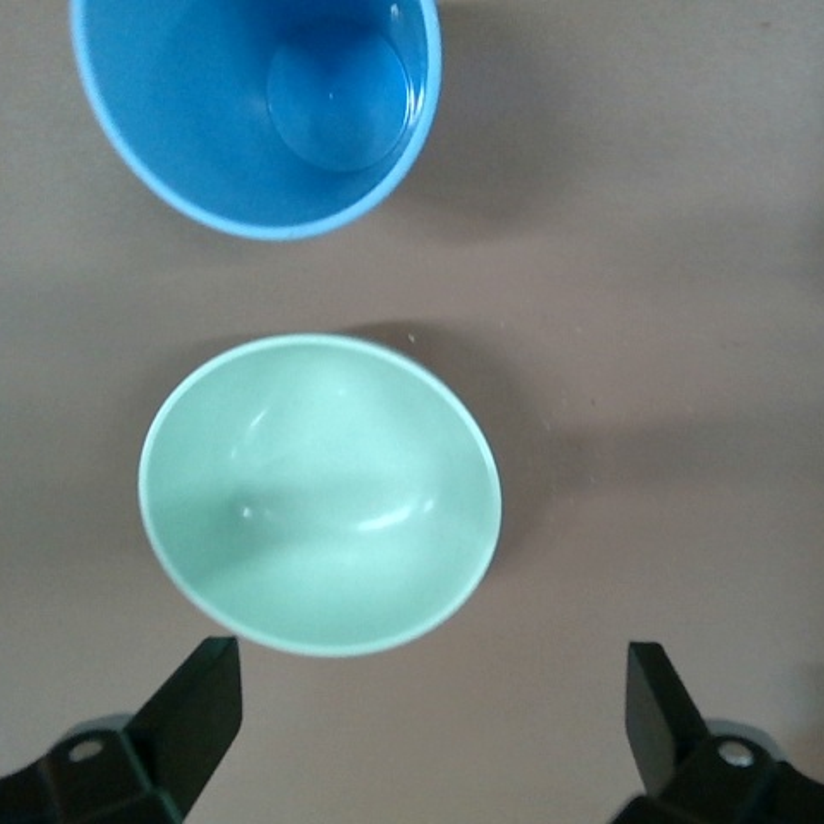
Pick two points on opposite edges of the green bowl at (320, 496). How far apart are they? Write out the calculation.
True span: about 13.4 cm
Edges: (139, 495), (500, 495)
Span in pixels = 500 - 139 = 361 px
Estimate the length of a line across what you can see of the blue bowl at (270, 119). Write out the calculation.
True span: about 7.8 cm
Edges: (98, 120), (431, 120)
Span in pixels = 431 - 98 = 333 px
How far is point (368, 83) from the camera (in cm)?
24.5
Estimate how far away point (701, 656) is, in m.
0.347
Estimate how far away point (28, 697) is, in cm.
34.4
